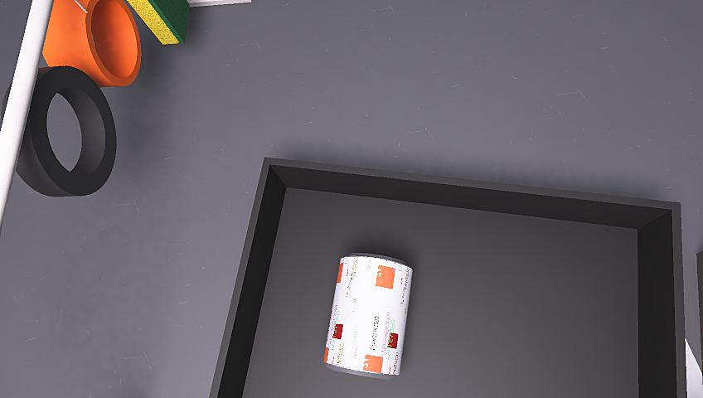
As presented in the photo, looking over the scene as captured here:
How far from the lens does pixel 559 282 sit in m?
0.51

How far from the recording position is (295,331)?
52.2 centimetres

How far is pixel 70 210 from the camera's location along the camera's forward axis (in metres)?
0.60

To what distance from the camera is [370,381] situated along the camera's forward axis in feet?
1.63

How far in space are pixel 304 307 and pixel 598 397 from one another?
0.995ft

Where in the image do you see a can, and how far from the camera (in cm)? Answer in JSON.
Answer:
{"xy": [369, 316], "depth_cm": 44.6}

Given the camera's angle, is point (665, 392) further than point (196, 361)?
No

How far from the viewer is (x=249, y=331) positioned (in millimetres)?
508

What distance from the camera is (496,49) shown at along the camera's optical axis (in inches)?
23.68

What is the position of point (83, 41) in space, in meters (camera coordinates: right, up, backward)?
(-0.243, 0.142, -0.442)

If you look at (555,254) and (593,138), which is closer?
(555,254)

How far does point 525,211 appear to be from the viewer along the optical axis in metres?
0.52

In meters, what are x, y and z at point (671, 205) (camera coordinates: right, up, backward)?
(0.292, -0.006, -0.446)

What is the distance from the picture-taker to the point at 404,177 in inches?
19.08

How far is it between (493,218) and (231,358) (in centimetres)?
30.8

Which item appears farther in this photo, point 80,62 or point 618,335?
point 618,335

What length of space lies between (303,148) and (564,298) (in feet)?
1.10

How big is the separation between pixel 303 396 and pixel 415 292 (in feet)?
0.52
